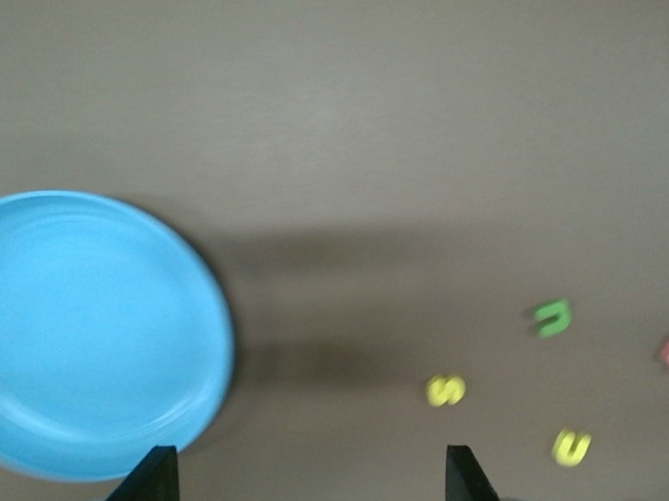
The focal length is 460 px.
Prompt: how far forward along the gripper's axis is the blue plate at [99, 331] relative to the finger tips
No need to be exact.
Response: approx. 15 cm

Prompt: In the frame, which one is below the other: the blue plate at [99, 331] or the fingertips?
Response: the fingertips

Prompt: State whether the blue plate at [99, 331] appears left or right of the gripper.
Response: left

